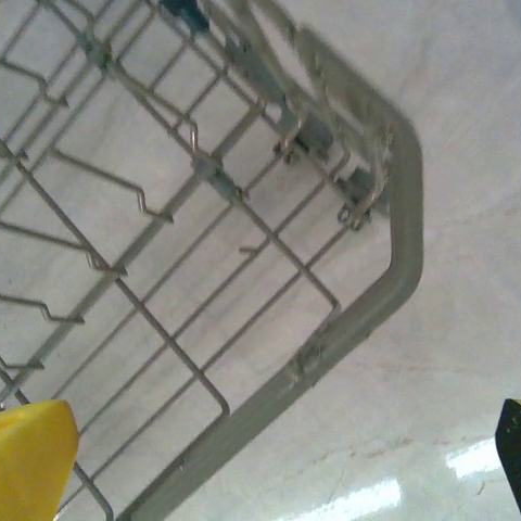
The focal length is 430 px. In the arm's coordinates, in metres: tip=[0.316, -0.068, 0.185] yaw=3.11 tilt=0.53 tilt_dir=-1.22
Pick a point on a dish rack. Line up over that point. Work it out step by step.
Dish rack: pixel (182, 315)
Spot straight below the gripper: (346, 326)
Gap right in the image ≈ -0.108 m
Gap up in the image ≈ 0.007 m
Image right, in the arm's axes = (cos(yaw), sin(yaw)) = (cos(3.11), sin(3.11)) = (-1.000, 0.032)
Image up, in the arm's axes = (-sin(yaw), cos(yaw)) = (-0.032, -1.000)
Move = gap right · image right + gap up · image up = -0.108 · (-1.000, 0.032) + 0.007 · (-0.032, -1.000) = (0.108, -0.010) m
Target = tip + move = (0.316, -0.068) + (0.108, -0.010) = (0.424, -0.078) m
Length of the move = √(0.108² + (-0.010)²) = 0.108 m
Lined up before moving (within 0.02 m)? 0.108 ≥ 0.02, so no
